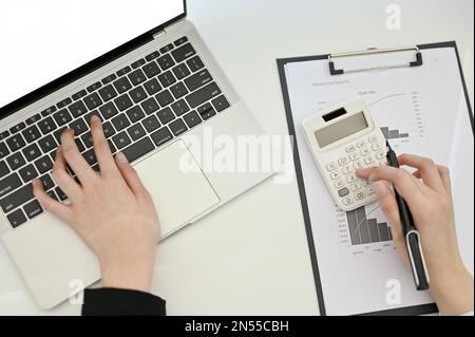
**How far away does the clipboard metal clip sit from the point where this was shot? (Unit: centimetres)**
92.9 centimetres

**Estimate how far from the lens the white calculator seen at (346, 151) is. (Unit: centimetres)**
87.9 centimetres

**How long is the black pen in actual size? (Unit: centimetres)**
15.7 centimetres

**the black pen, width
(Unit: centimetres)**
1.4 centimetres

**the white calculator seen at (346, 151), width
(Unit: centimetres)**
8.0 centimetres

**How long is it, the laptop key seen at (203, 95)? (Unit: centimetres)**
3.7 centimetres

